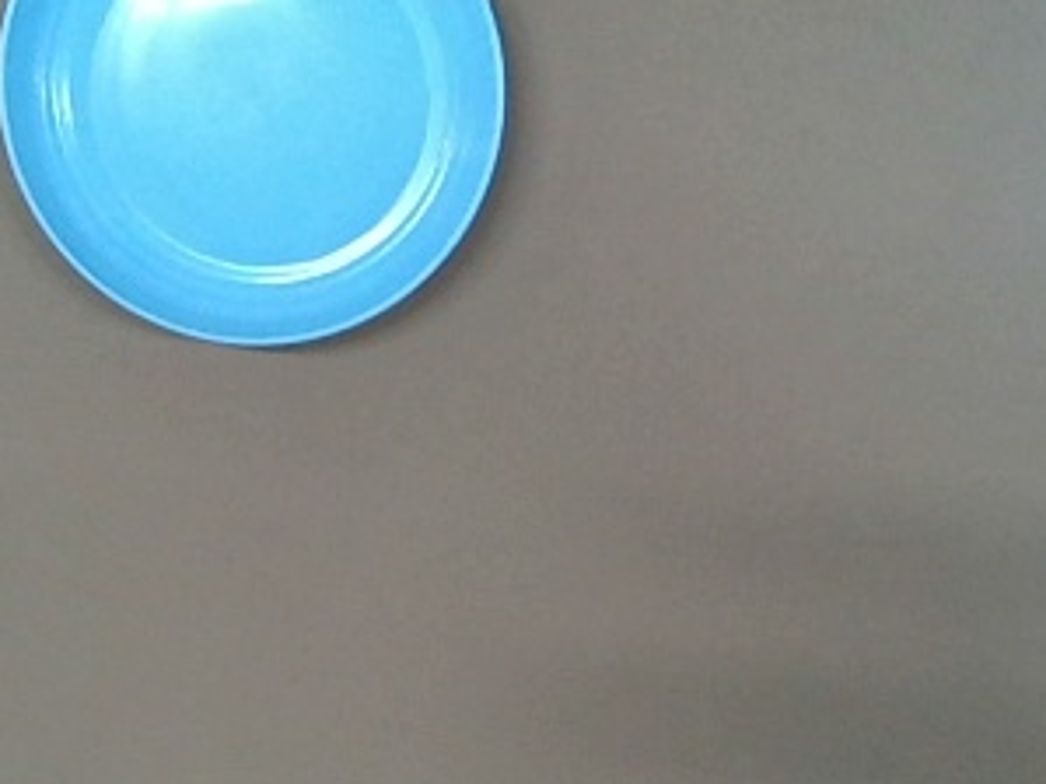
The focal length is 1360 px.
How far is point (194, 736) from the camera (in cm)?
61.0
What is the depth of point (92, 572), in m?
0.594
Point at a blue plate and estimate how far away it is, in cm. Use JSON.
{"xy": [250, 61], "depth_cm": 54.6}
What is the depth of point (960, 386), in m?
0.582
